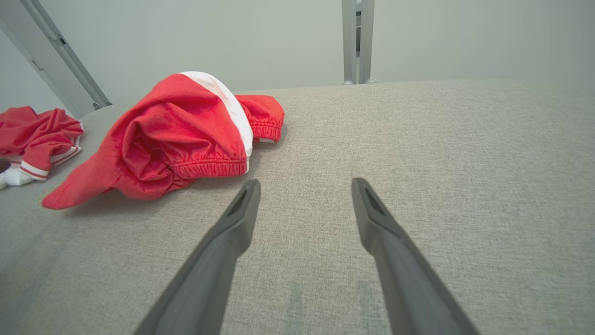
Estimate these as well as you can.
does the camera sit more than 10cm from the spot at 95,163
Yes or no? Yes
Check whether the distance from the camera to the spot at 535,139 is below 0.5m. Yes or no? Yes
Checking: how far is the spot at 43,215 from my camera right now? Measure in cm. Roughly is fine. 27
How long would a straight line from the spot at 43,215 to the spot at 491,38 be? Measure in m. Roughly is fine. 0.92
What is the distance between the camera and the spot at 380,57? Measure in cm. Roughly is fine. 64
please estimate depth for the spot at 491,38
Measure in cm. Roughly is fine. 54
